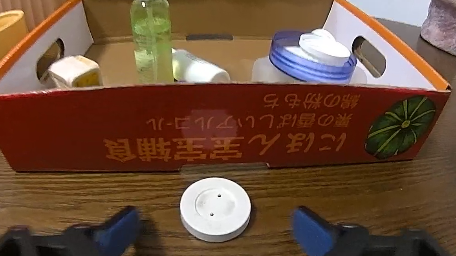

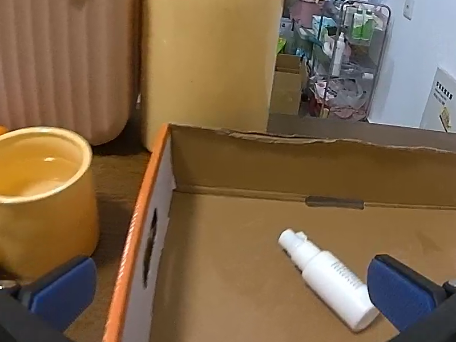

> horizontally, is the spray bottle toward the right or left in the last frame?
right
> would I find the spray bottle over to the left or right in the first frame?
left
